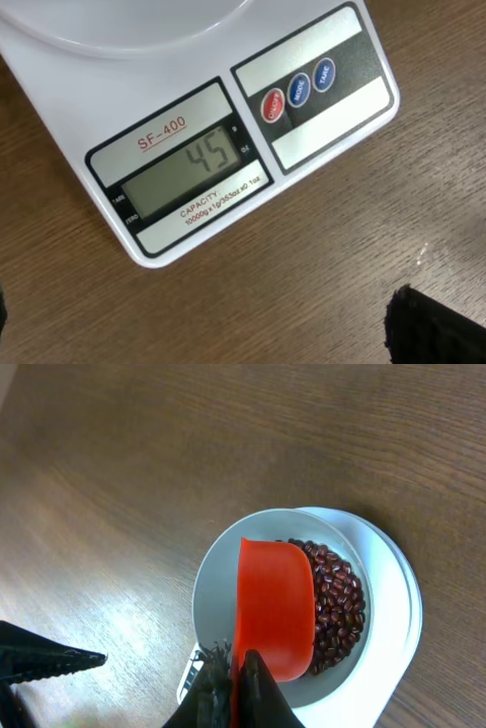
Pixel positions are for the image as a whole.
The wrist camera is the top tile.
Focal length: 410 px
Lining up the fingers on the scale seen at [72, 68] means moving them 2.1 inches left and 1.3 inches up.
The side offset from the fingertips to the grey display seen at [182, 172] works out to 0.3 inches left.
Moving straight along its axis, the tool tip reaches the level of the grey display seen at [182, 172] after 3.5 inches.
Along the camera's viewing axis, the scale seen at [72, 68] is 6.5 inches out.
